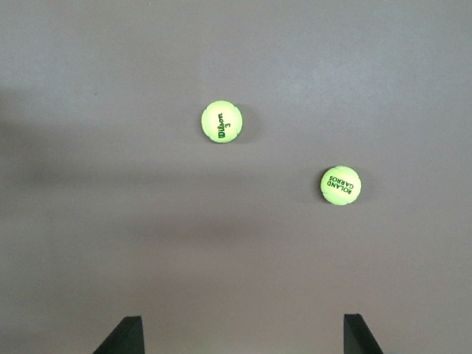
<question>How far off is the tennis ball at (222, 118) from the hand's fingertips?
A. 24.5 inches
B. 17.0 inches</question>
<answer>B</answer>
